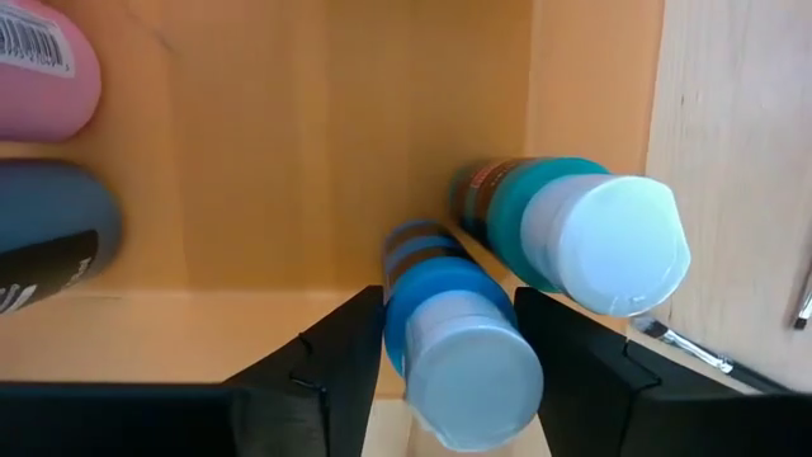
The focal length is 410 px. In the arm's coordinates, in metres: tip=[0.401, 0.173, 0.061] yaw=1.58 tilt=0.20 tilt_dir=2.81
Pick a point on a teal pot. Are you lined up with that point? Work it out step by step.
Teal pot: at (571, 229)
Spot straight below the gripper: (447, 304)
Gap right in the picture: about 0.016 m
Gap up in the picture: about 0.025 m
Picture right, in the arm's axes = (cos(yaw), sin(yaw)) = (cos(1.58), sin(1.58)) = (-0.009, 1.000)
Picture up, in the arm's axes = (-sin(yaw), cos(yaw)) = (-1.000, -0.009)
Move = gap right * picture right + gap up * picture up = 0.016 * (-0.009, 1.000) + 0.025 * (-1.000, -0.009) = (-0.025, 0.016) m
Target = tip + move = (0.401, 0.173) + (-0.025, 0.016) = (0.376, 0.189) m
Distance to move = sqrt((-0.025)^2 + 0.016^2) = 0.030 m
Lined up (within 0.02 m)? 0.030 >= 0.02, so no
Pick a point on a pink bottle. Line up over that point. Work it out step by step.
Pink bottle: at (38, 76)
Spot straight below the gripper: (447, 304)
Gap right in the picture: about -0.119 m
Gap up in the picture: about 0.063 m
Picture right, in the arm's axes = (cos(yaw), sin(yaw)) = (cos(1.58), sin(1.58)) = (-0.009, 1.000)
Picture up, in the arm's axes = (-sin(yaw), cos(yaw)) = (-1.000, -0.009)
Move = gap right * picture right + gap up * picture up = -0.119 * (-0.009, 1.000) + 0.063 * (-1.000, -0.009) = (-0.062, -0.120) m
Target = tip + move = (0.401, 0.173) + (-0.062, -0.120) = (0.339, 0.053) m
Distance to move = sqrt((-0.062)^2 + (-0.120)^2) = 0.135 m
Lined up before the move (within 0.02 m)? 0.135 >= 0.02, so no
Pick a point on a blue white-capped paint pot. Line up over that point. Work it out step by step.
Blue white-capped paint pot: at (456, 333)
Spot straight below the gripper: (447, 304)
Gap right in the picture: about -0.004 m
Gap up in the picture: about 0.006 m (measured in the arm's xy plane; from this camera angle, the point appears below the landing spot)
Picture right, in the arm's axes = (cos(yaw), sin(yaw)) = (cos(1.58), sin(1.58)) = (-0.009, 1.000)
Picture up, in the arm's axes = (-sin(yaw), cos(yaw)) = (-1.000, -0.009)
Move = gap right * picture right + gap up * picture up = -0.004 * (-0.009, 1.000) + 0.006 * (-1.000, -0.009) = (-0.006, -0.004) m
Target = tip + move = (0.401, 0.173) + (-0.006, -0.004) = (0.395, 0.169) m
Distance to move = sqrt((-0.006)^2 + (-0.004)^2) = 0.007 m
Lined up before the move (within 0.02 m)? 0.007 < 0.02, so yes
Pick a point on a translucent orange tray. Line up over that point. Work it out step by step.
Translucent orange tray: at (293, 152)
Spot straight below the gripper: (447, 304)
Gap right in the picture: about -0.052 m
Gap up in the picture: about 0.041 m
Picture right, in the arm's axes = (cos(yaw), sin(yaw)) = (cos(1.58), sin(1.58)) = (-0.009, 1.000)
Picture up, in the arm's axes = (-sin(yaw), cos(yaw)) = (-1.000, -0.009)
Move = gap right * picture right + gap up * picture up = -0.052 * (-0.009, 1.000) + 0.041 * (-1.000, -0.009) = (-0.041, -0.052) m
Target = tip + move = (0.401, 0.173) + (-0.041, -0.052) = (0.360, 0.121) m
Distance to move = sqrt((-0.041)^2 + (-0.052)^2) = 0.066 m
Lined up before the move (within 0.02 m)? 0.066 >= 0.02, so no
